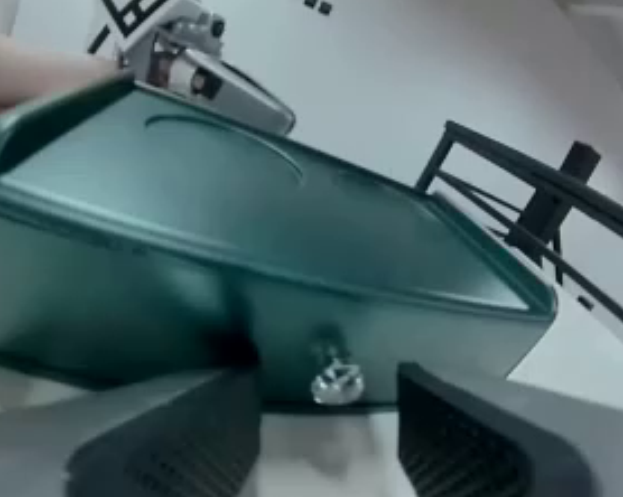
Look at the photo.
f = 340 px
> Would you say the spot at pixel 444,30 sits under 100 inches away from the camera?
Yes
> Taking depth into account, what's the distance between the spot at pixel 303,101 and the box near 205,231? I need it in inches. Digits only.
85.0
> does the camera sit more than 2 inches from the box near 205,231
Yes
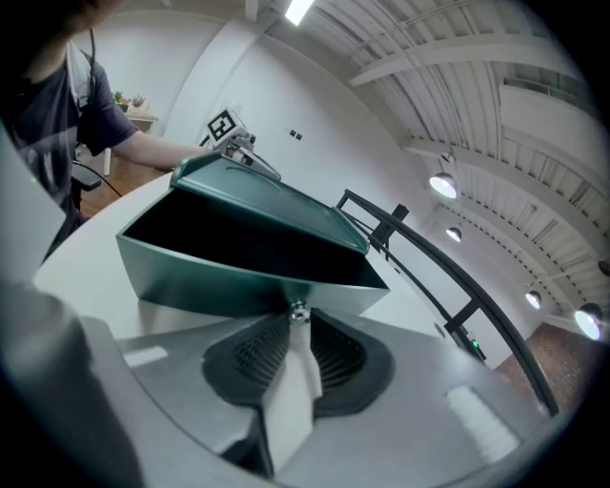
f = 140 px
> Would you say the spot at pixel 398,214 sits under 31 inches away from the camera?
No
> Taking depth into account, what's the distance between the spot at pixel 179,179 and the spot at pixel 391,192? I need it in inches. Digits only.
126.1
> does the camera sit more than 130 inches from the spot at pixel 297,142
No
